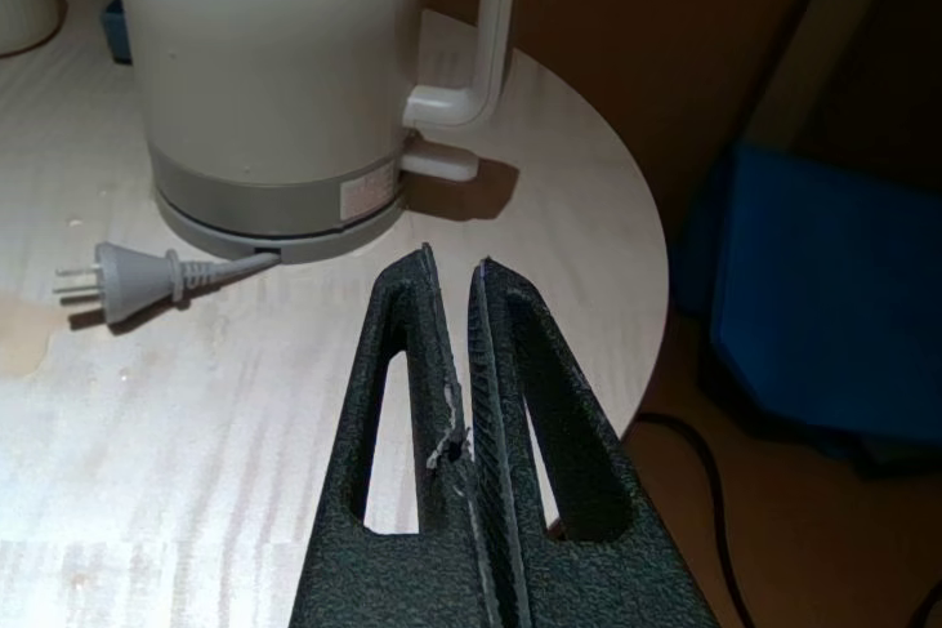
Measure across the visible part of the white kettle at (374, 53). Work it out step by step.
Real span ~ 16.5 cm
Opposite edges: (133, 53), (509, 53)
Apparent span = 509 - 133 = 376 px
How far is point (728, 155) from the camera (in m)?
0.75
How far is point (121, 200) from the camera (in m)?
0.46
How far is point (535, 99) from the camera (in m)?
0.54
